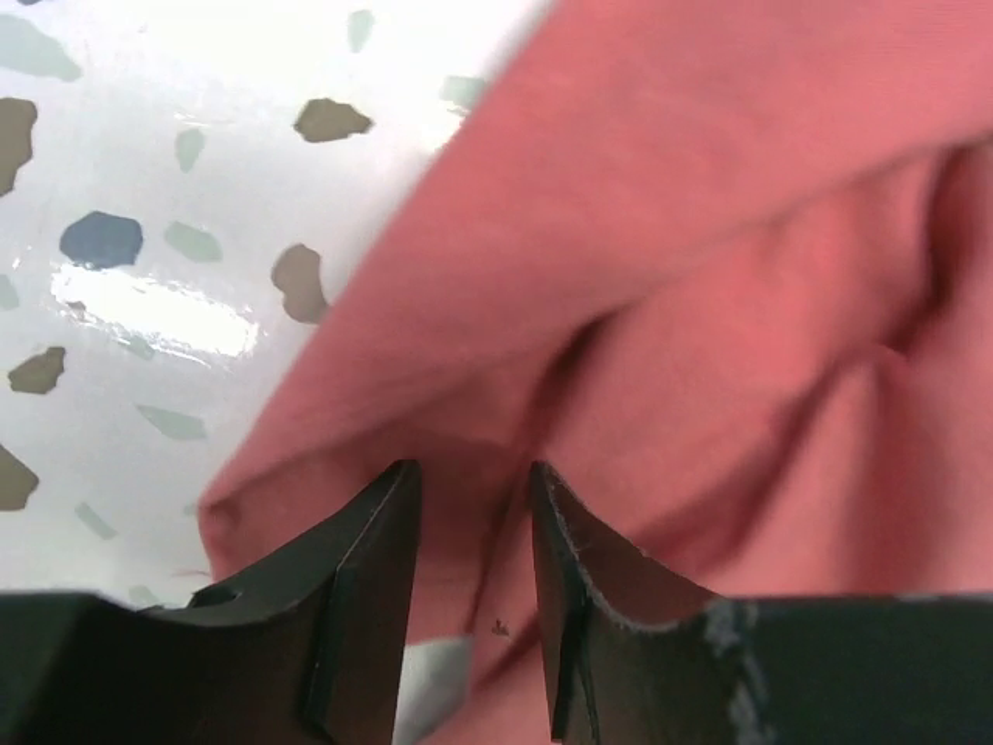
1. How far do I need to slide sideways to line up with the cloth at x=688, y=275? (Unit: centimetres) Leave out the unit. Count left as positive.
-5.2
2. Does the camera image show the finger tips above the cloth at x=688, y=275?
No.
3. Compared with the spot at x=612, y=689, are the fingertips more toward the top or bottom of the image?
Top.
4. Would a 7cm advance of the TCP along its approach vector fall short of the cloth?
No.
